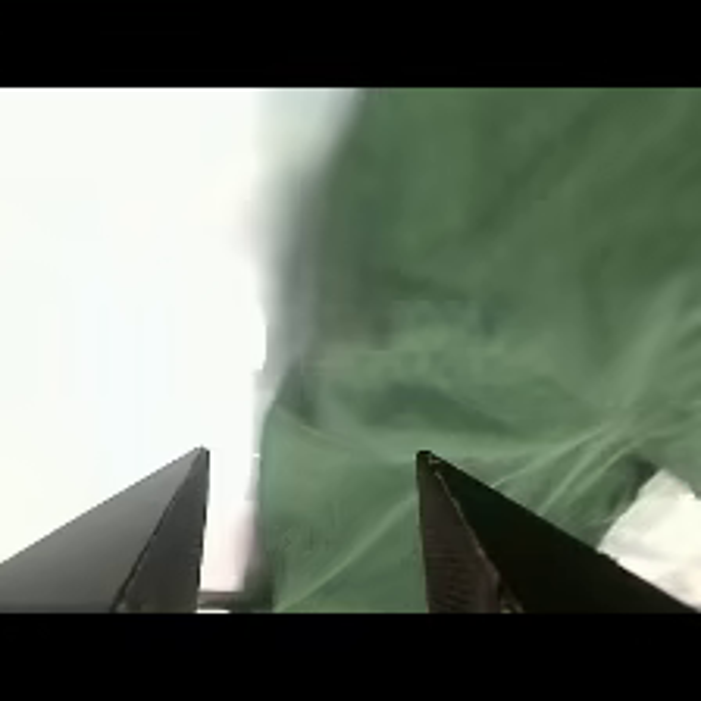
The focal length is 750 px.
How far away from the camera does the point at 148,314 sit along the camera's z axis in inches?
6.73

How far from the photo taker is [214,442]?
213 millimetres

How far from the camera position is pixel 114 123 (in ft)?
0.450

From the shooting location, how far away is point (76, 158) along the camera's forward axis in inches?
5.51
